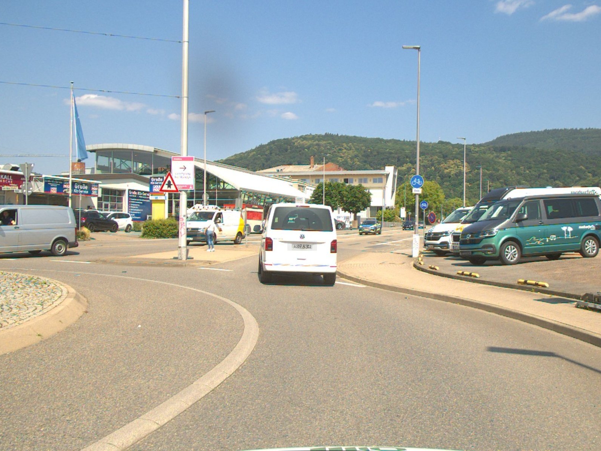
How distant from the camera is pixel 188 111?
23188 millimetres

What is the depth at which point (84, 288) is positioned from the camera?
12.4 m

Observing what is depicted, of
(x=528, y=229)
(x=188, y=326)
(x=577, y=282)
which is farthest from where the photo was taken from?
(x=528, y=229)

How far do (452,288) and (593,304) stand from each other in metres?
3.80

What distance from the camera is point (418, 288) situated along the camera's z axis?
13826 mm

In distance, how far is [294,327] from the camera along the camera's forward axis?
28.4ft

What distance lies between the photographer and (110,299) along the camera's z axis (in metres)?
10.7

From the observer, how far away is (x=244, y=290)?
13.4 meters

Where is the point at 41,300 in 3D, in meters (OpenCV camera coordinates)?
(-3.86, 1.06, 9.21)

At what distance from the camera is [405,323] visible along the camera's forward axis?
9.43 meters

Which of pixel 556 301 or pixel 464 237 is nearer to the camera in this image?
pixel 556 301

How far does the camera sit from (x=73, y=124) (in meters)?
33.1

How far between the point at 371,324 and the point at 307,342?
1.84m

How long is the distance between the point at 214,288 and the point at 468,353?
7355 millimetres

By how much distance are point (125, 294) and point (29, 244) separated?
14.3 meters

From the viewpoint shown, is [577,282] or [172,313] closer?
[172,313]

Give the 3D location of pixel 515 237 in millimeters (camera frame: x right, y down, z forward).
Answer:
(6438, 340, 17914)

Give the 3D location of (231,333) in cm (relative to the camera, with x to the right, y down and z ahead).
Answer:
(-88, 132, 783)

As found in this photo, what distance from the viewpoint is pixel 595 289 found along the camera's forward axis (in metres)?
11.7

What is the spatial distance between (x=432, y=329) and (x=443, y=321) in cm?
79

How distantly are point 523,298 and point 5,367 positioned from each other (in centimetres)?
932

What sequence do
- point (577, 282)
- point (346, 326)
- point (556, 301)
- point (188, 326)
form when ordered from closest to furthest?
1. point (188, 326)
2. point (346, 326)
3. point (556, 301)
4. point (577, 282)

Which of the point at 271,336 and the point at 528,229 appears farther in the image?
the point at 528,229
